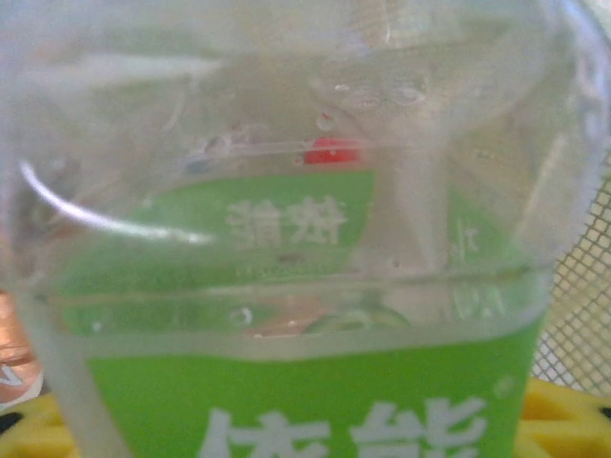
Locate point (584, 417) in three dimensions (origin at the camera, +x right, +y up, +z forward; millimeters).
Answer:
(46, -30, 60)

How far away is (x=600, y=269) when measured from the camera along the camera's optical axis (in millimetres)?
390

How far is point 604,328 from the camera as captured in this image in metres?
0.379

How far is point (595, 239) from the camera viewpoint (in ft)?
1.298

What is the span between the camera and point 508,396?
0.071m

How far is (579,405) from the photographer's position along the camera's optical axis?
2.50 inches

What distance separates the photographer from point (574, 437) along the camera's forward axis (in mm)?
57

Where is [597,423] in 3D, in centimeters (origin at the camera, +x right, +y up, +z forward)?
(4.6, -3.0, 5.8)

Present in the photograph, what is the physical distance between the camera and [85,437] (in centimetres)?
5.9

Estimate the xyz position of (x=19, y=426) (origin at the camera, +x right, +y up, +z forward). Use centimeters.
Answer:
(-4.5, -3.2, 6.0)

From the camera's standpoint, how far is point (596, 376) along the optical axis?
1.214 ft

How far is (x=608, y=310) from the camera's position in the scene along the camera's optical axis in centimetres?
38.3
